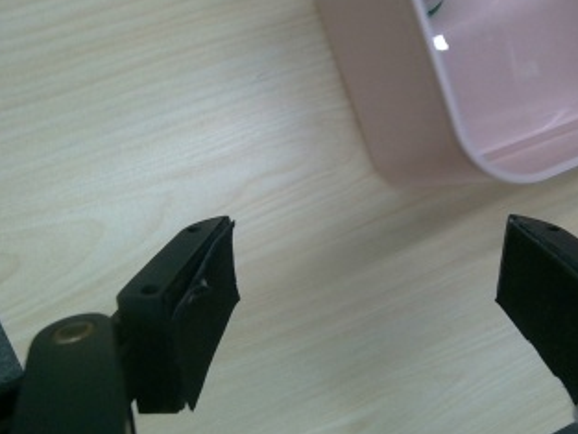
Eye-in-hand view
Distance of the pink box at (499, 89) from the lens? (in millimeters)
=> 255mm or so.
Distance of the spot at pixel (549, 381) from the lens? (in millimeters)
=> 268mm or so.
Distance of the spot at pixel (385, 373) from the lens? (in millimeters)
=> 260mm or so.
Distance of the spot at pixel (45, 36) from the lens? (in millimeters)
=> 238mm or so.
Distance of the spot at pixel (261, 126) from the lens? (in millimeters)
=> 249mm or so.
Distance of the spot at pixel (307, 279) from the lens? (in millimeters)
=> 255mm or so.
